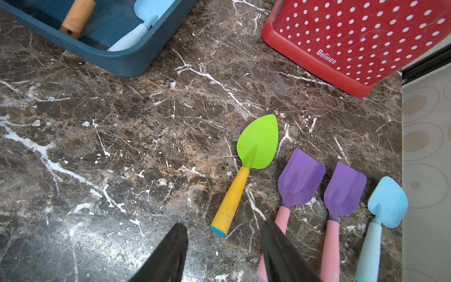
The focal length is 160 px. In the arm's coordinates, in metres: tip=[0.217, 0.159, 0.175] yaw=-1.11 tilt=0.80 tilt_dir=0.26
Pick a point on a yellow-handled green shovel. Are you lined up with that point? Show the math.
Yellow-handled green shovel: at (246, 168)
Going straight down, the gripper lands at: (204, 208)
Offset right in the image ≈ 0.068 m
Offset up in the image ≈ 0.061 m
Image right, in the arm's axes = (cos(yaw), sin(yaw)) = (cos(-1.11), sin(-1.11)) = (0.445, -0.896)
Image up, in the arm's axes = (-sin(yaw), cos(yaw)) = (0.896, 0.445)
Move = offset right · image right + offset up · image up = 0.068 · (0.445, -0.896) + 0.061 · (0.896, 0.445) = (0.085, -0.034) m
Goal = tip + move = (0.217, 0.159) + (0.085, -0.034) = (0.302, 0.125) m
Length of the move = √(0.085² + (-0.034)²) = 0.092 m
Lined up (within 0.02 m)? 0.092 ≥ 0.02, so no
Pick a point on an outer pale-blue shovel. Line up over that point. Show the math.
Outer pale-blue shovel: at (386, 202)
Going straight down, the gripper lands at: (204, 208)
Offset right in the image ≈ 0.351 m
Offset up in the image ≈ 0.011 m
Image right, in the arm's axes = (cos(yaw), sin(yaw)) = (cos(-1.11), sin(-1.11)) = (0.445, -0.896)
Image up, in the arm's axes = (-sin(yaw), cos(yaw)) = (0.896, 0.445)
Move = offset right · image right + offset up · image up = 0.351 · (0.445, -0.896) + 0.011 · (0.896, 0.445) = (0.166, -0.310) m
Goal = tip + move = (0.217, 0.159) + (0.166, -0.310) = (0.383, -0.151) m
Length of the move = √(0.166² + (-0.310)²) = 0.352 m
Lined up to begin with (within 0.02 m)? 0.352 ≥ 0.02, so no
